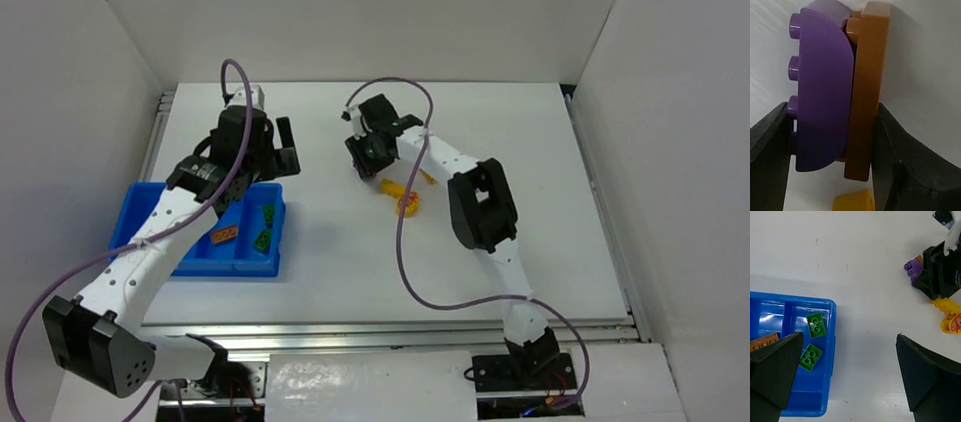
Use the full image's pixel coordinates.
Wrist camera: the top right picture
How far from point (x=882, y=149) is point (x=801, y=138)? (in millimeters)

Approximately 34 millimeters.

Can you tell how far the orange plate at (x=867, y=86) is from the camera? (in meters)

Approximately 0.118 meters.

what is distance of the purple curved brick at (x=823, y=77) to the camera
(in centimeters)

Approximately 11.8 centimeters.

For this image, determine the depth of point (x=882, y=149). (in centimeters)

Approximately 10.9 centimeters.

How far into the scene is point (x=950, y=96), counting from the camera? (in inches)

Approximately 6.1 inches.

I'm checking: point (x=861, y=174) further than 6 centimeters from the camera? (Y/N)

Y.

